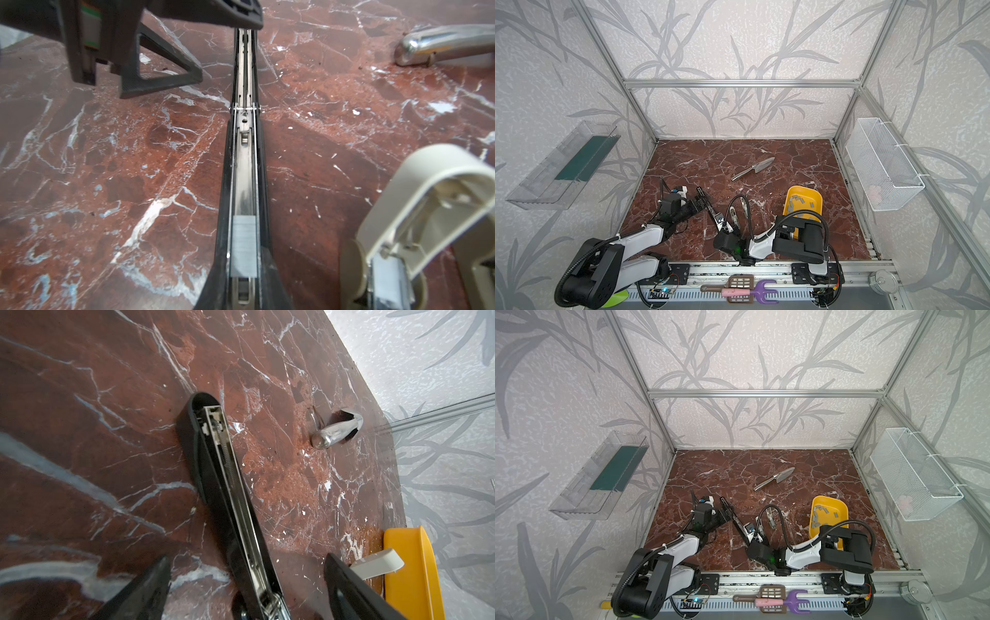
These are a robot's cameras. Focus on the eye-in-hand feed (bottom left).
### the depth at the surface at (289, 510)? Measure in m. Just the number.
0.190

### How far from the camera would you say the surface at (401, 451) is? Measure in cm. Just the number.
71.8

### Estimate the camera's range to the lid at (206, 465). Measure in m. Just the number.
0.116

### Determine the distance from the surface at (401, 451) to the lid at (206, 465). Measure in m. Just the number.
0.900

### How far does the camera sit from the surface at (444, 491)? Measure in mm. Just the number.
598

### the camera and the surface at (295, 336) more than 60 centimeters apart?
no

